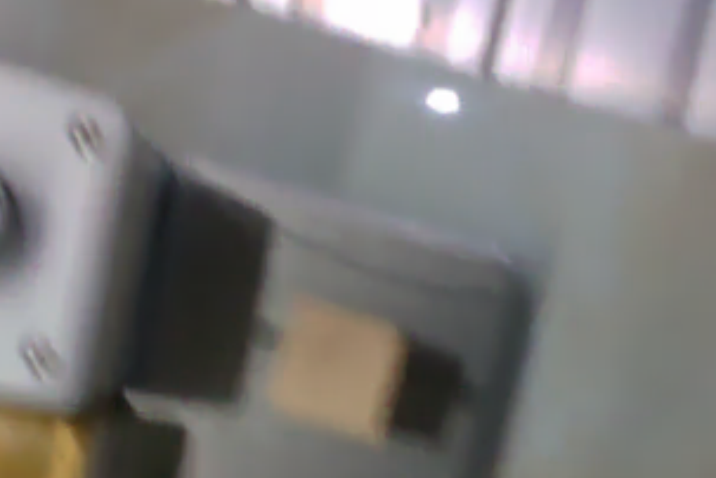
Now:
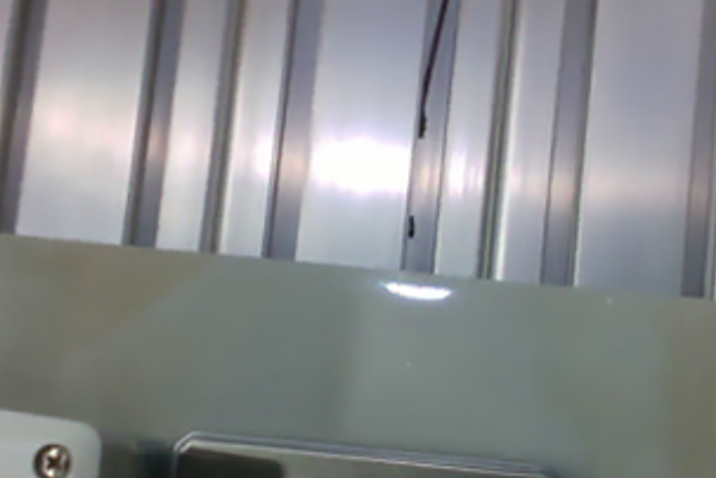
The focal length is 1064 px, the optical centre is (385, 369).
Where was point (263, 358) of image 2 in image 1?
[275, 111]
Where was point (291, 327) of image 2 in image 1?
[305, 88]
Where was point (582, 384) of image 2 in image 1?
[553, 185]
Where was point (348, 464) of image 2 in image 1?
[336, 215]
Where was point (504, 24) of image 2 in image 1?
out of view
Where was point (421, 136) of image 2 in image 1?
out of view
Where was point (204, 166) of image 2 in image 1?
out of view
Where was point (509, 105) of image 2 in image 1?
out of view
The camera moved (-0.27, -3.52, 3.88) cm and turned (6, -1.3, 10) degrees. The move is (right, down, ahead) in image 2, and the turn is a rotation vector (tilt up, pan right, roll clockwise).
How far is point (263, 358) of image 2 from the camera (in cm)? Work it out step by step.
Match in image 1: (275, 111)
Lens distortion: small
With the camera's turn undone = (275, 111) rotated by (-6, 1.3, -10) degrees = (268, 247)
Parallax in y = 247 - 358 = -111 px
Pixels from centre = 247 - 369 = -122 px
Depth = (focal length * move down - pixels from centre * move ahead) / parallax = (1064 * (-3.52) - (-122) * 3.88) / (-111) = (-3745.28 - (-473.36)) / (-111) = -3271.92 / (-111) = 29.5 cm
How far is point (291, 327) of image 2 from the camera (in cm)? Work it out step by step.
Match in image 1: (305, 88)
Lens distortion: small
With the camera's turn undone = (305, 88) rotated by (-6, 1.3, -10) degrees = (294, 220)
Parallax in y = 220 - 327 = -107 px
Pixels from centre = 220 - 369 = -149 px
Depth = (focal length * move down - pixels from centre * move ahead) / parallax = (1064 * (-3.52) - (-149) * 3.88) / (-107) = (-3745.28 - (-578.12)) / (-107) = -3167.16 / (-107) = 29.6 cm
